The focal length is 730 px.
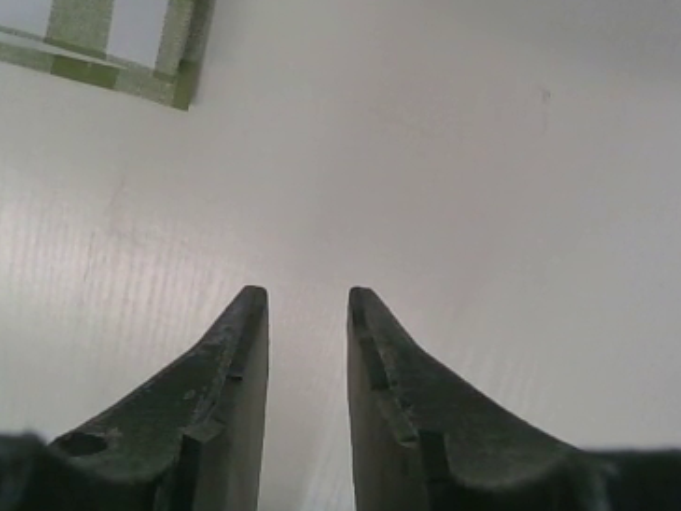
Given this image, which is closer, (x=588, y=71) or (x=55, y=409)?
(x=588, y=71)

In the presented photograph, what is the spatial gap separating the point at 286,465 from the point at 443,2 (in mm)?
192

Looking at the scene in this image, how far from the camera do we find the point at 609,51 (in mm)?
248

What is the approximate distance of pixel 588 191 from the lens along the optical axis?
263 mm

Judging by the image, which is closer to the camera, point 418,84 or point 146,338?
point 418,84

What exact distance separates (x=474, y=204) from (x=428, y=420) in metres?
0.192

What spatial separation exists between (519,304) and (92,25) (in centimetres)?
18.7

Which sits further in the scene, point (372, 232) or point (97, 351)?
point (97, 351)

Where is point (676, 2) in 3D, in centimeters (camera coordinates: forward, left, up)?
(24.2, -11.2, 8.5)

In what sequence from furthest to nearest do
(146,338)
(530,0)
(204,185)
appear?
(146,338) > (204,185) > (530,0)

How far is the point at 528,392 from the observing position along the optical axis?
0.289 meters

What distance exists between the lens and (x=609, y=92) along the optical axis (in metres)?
0.252

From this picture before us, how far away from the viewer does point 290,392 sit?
0.295 m

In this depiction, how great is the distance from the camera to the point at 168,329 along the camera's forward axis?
0.290m

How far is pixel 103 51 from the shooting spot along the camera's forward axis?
0.255 meters

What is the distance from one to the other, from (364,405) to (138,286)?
0.660 ft

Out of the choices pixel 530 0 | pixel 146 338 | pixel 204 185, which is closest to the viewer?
pixel 530 0

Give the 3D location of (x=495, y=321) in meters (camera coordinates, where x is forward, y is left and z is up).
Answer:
(0.281, -0.058, -0.025)

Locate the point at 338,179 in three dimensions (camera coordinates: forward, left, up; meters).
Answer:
(0.267, 0.001, 0.028)

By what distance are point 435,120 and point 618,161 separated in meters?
0.066

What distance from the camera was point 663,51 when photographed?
9.72 inches

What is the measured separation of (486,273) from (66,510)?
0.249m

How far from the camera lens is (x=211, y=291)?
0.284m
